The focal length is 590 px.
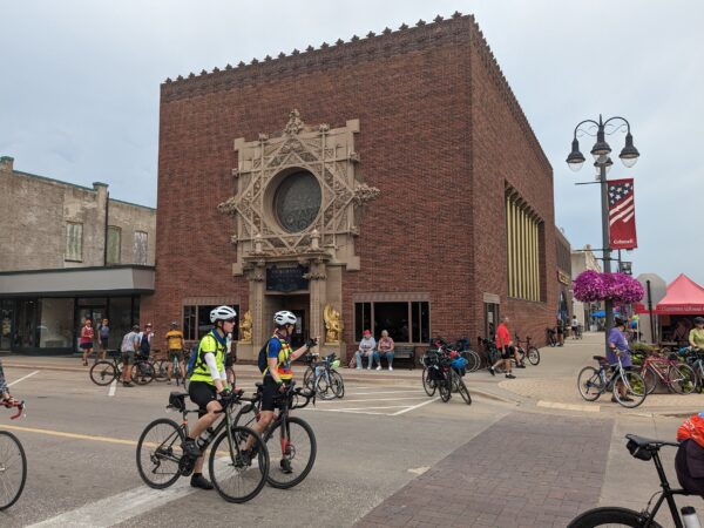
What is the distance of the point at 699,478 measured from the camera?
304 centimetres

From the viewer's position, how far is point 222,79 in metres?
24.4

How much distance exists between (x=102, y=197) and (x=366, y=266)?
23.6 meters

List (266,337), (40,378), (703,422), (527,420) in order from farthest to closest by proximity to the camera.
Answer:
(266,337), (40,378), (527,420), (703,422)

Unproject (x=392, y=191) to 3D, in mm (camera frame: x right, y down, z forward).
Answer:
(1406, -2506, 20438)

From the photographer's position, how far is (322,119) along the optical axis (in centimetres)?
2208

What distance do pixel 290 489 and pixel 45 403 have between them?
28.7 feet

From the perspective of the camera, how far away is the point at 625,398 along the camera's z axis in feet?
39.6

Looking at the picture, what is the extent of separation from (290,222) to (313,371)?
34.0ft

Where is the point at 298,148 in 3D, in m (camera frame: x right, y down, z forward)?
(-2.03, -4.40, 22.42)

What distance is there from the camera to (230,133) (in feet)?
79.0

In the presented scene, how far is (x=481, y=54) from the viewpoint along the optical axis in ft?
69.4

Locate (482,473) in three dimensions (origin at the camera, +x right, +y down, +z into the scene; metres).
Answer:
(1.47, 2.36, 6.63)

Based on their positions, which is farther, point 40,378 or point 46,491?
point 40,378

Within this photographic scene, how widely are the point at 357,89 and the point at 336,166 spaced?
113 inches

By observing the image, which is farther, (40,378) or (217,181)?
(217,181)

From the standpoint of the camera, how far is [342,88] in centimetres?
2172

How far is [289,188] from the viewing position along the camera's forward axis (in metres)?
23.3

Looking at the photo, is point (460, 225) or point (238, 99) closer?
point (460, 225)

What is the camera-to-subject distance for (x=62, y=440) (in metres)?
8.36

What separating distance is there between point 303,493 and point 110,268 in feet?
71.2

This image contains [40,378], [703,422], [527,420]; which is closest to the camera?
[703,422]

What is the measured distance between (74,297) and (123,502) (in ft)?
83.5
